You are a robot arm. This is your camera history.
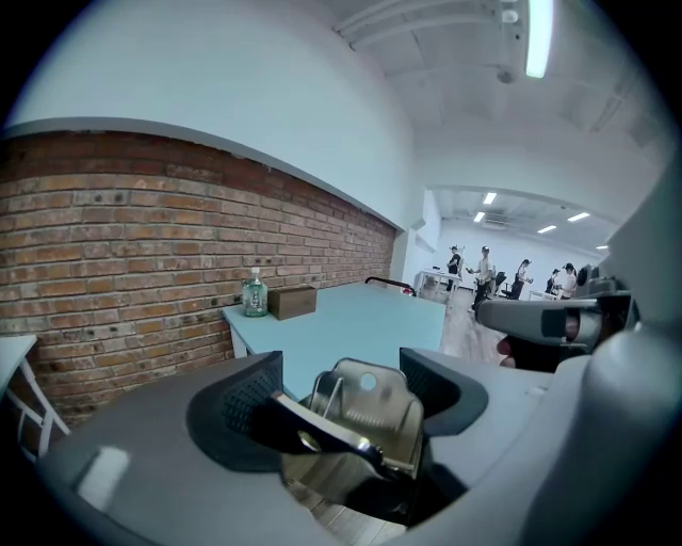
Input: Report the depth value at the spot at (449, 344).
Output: Around 1748 mm.
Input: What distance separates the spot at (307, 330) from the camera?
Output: Around 564 mm.
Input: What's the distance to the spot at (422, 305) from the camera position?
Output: Around 1016 mm.
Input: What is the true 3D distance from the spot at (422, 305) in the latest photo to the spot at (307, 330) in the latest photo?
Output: Around 821 mm.
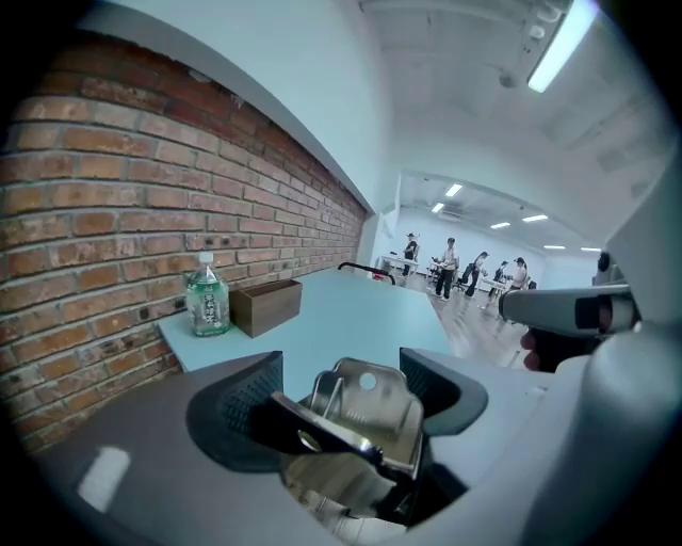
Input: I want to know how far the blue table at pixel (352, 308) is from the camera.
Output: Around 643 mm.
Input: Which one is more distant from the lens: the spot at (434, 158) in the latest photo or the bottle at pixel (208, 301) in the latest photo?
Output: The spot at (434, 158) in the latest photo.
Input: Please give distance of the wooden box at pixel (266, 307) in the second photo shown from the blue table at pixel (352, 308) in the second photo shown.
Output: Around 361 mm.
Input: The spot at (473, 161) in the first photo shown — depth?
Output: Around 1413 mm.
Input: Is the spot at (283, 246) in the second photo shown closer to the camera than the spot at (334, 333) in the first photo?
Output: No.
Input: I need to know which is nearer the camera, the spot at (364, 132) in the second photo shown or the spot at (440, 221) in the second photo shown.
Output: The spot at (364, 132) in the second photo shown.
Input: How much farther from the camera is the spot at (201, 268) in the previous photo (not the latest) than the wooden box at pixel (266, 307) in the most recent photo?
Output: 146 mm.
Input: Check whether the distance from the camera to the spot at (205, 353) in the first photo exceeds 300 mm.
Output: Yes.
